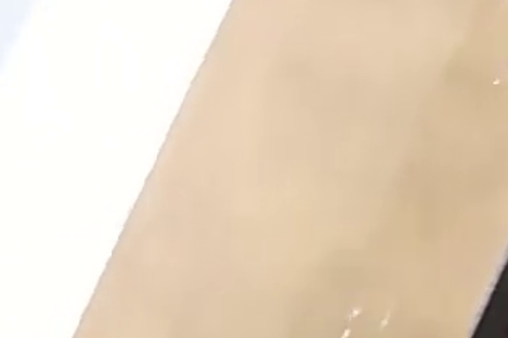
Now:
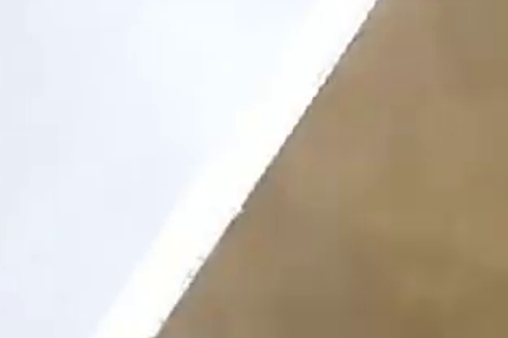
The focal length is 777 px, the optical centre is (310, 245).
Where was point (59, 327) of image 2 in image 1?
out of view
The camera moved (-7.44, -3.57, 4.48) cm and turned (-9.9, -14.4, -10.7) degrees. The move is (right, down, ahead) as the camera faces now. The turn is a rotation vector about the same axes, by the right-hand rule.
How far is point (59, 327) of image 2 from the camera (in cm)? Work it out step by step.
In image 1: out of view, so can't triangulate
Depth by eye ≈ 150.1 cm
